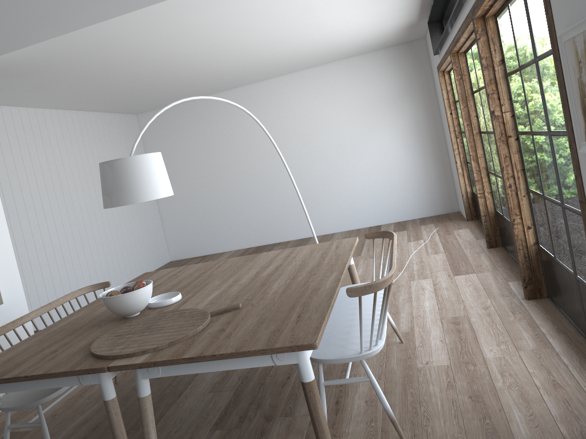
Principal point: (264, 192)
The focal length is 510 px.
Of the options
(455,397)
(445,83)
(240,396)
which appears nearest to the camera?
(455,397)

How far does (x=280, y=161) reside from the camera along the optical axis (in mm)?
8854

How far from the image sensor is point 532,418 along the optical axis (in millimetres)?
2406

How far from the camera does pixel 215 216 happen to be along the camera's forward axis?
9.29 meters

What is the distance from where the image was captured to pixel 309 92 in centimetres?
858

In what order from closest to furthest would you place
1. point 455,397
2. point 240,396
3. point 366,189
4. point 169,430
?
point 455,397, point 169,430, point 240,396, point 366,189

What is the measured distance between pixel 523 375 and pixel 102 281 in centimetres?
607

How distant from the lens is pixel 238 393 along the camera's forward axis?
336 cm

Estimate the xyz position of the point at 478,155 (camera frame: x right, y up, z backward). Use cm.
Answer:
(232, 40, -548)

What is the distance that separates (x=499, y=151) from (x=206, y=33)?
295 cm

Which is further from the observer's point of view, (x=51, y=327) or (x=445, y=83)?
(x=445, y=83)

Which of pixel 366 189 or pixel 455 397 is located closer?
pixel 455 397

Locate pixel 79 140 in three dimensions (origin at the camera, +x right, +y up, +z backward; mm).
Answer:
(-2783, 786, -7618)

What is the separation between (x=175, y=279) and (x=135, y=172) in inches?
41.5

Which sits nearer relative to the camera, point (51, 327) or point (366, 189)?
point (51, 327)

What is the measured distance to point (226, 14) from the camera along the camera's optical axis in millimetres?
4570

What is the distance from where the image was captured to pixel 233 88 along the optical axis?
350 inches

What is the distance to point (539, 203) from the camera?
351cm

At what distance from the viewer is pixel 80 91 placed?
645cm

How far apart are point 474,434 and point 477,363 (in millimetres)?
745

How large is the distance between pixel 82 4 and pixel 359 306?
5.68 feet

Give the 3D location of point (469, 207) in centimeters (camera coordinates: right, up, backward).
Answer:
(295, -22, -724)

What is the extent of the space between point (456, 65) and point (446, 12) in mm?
1009
